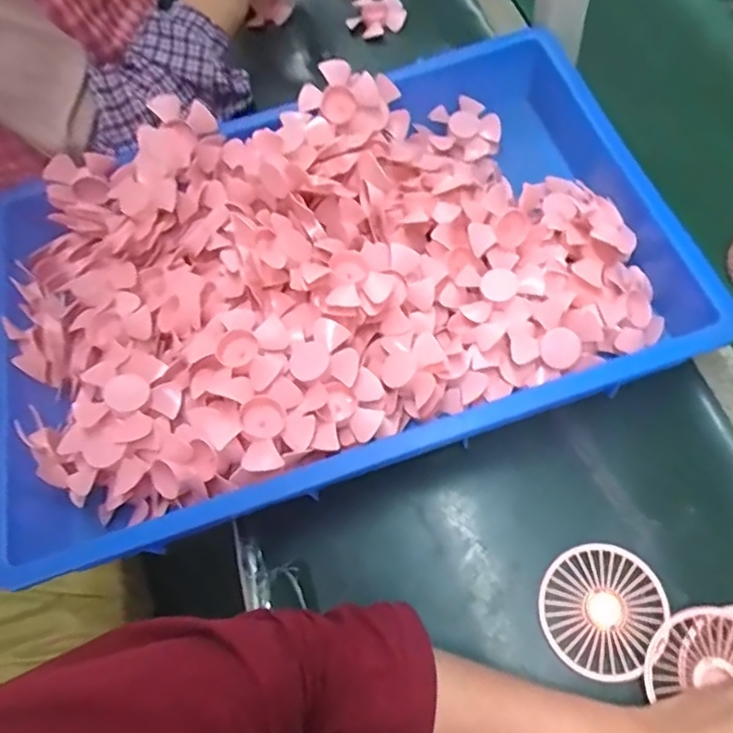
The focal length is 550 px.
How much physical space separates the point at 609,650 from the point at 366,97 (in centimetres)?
49.8

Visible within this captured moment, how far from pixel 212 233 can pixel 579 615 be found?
0.42m

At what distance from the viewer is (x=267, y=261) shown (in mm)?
463

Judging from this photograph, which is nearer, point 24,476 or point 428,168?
point 24,476

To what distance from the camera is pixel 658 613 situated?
0.36 meters

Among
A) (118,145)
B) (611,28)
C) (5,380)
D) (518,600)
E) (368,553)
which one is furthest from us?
(611,28)

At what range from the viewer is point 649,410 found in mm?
419

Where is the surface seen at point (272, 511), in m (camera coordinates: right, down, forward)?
(-0.074, 0.119, 0.455)

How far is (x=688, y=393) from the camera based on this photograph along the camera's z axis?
416 millimetres

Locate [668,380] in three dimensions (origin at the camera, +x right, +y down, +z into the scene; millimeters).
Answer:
(245, 12, 424)

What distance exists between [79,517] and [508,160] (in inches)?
20.17

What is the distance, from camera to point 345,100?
521 mm

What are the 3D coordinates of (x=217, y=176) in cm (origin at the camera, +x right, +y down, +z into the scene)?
(-13.9, -18.0, 55.1)

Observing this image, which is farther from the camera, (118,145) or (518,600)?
(118,145)

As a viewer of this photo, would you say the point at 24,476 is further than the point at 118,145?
No

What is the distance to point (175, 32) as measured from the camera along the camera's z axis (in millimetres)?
609

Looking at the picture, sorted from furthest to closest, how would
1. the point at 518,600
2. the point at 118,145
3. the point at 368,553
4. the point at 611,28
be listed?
the point at 611,28 → the point at 118,145 → the point at 368,553 → the point at 518,600

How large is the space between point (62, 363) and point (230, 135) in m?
0.26

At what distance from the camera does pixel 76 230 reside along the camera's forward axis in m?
0.55

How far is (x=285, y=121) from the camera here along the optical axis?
1.726 ft

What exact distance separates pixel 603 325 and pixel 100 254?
0.44 metres

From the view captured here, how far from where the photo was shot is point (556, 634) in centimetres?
36.9

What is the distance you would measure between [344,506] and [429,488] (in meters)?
0.07
